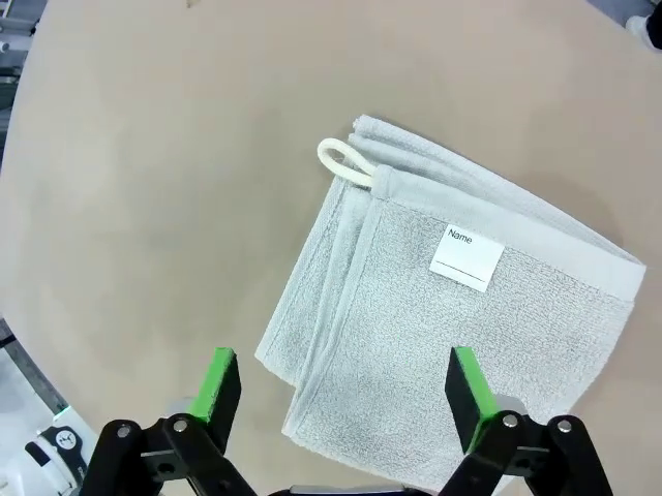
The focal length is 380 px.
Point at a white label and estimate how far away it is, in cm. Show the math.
Pixel: (465, 257)
Opposite edges: (457, 280), (476, 234)
Apparent size = √((476 − 457)² + (280 − 234)²) = 50 px
True size ≈ 2.7 cm
Distance = focal length × true size / apparent size = 380 × 2.7 / 50 = 20.5 cm
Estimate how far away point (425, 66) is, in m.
0.18
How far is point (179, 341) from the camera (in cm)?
27.8
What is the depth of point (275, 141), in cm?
21.6
